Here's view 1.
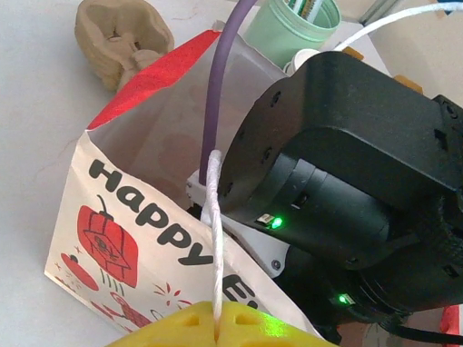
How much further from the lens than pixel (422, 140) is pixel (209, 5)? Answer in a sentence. The camera's distance to pixel (209, 5) is greater than its distance to pixel (422, 140) by 53.6 centimeters.
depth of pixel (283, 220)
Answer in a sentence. Pixel (283, 220) has a depth from the camera of 12.3 centimeters.
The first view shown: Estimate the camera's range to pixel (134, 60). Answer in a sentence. The camera sees pixel (134, 60) at a depth of 41.1 centimeters.
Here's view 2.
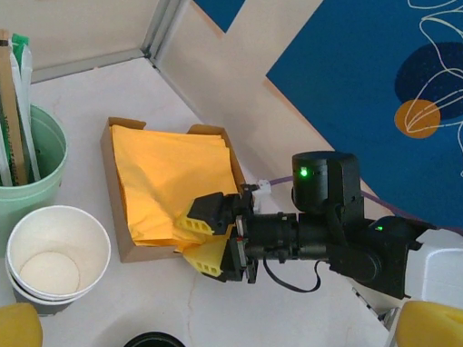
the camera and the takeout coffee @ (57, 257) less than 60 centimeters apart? Yes.
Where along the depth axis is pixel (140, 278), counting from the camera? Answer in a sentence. From where the picture was taken, pixel (140, 278) is about 46.5 centimeters away.
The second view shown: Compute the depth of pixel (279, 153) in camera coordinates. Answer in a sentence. The estimated depth of pixel (279, 153) from the camera is 71.5 centimeters.
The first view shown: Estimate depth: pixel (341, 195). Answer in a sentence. Pixel (341, 195) has a depth from the camera of 11.9 centimeters.
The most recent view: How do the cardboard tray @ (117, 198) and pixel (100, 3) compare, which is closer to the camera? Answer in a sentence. Of the cardboard tray @ (117, 198) and pixel (100, 3), nearest the camera position is the cardboard tray @ (117, 198).
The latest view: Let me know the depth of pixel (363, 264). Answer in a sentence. Pixel (363, 264) is at a depth of 35.2 centimeters.
